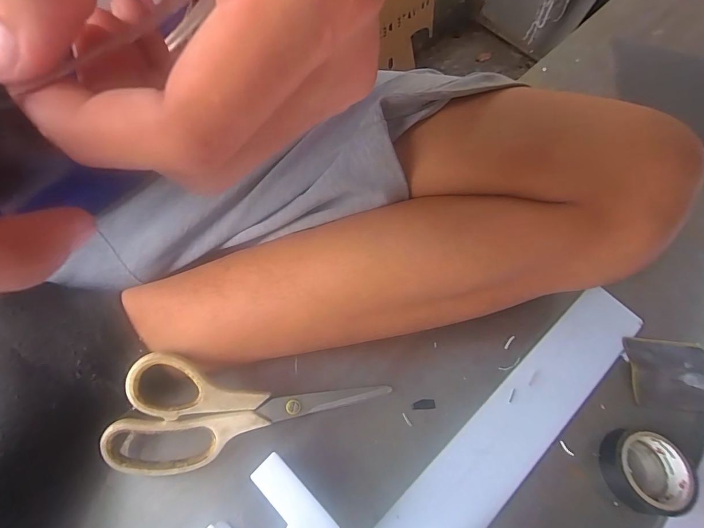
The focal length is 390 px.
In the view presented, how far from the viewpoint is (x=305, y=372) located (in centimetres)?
29.1

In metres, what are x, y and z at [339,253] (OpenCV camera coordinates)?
(-0.008, -0.007, 0.250)

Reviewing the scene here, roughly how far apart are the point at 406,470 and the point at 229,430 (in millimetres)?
124

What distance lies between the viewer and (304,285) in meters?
0.25

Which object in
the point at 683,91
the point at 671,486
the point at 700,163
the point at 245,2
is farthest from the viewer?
the point at 683,91

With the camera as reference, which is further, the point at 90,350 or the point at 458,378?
the point at 458,378

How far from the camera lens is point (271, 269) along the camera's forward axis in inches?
10.25

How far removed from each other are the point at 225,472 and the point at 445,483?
5.87 inches

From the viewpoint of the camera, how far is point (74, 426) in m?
0.23

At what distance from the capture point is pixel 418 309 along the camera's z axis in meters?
0.26

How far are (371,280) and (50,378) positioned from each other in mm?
205

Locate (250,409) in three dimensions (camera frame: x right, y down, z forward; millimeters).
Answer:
(-69, 98, 259)

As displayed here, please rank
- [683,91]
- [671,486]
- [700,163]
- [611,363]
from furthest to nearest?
1. [683,91]
2. [611,363]
3. [671,486]
4. [700,163]

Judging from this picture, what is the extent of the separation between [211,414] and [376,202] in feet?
0.59

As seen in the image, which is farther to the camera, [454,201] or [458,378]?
[458,378]

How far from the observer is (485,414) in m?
0.29

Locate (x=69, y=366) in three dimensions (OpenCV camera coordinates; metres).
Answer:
(-0.176, 0.064, 0.235)

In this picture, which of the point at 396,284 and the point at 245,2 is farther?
the point at 396,284

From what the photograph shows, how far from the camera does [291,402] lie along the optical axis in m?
0.27

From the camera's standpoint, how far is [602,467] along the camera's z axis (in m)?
0.28

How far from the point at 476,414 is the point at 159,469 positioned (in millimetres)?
222

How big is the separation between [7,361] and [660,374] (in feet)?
1.50

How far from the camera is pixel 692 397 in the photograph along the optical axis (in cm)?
30.4
